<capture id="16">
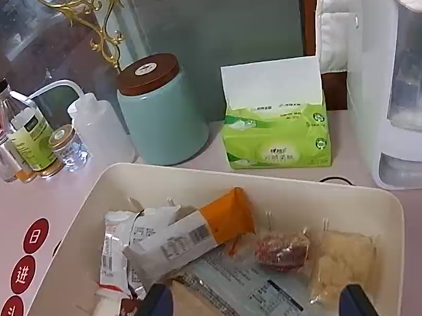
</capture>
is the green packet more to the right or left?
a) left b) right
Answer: b
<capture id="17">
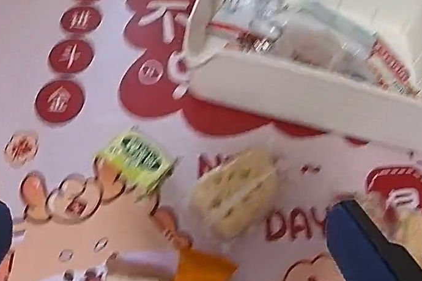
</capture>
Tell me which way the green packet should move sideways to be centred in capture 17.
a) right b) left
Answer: a
